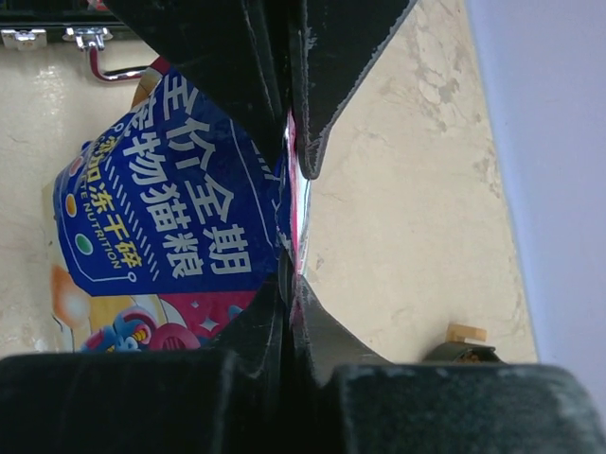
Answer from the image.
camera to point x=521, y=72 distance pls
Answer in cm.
It's roughly 60.4 cm from the lens.

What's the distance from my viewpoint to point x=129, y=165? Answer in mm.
Maybe 172 mm.

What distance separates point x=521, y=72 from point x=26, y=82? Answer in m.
The distance is about 0.618 m.

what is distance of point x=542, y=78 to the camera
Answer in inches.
23.0 in, roughly.

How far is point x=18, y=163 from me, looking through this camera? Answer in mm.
Point x=18, y=163 sits about 317 mm away.

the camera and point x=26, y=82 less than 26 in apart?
yes

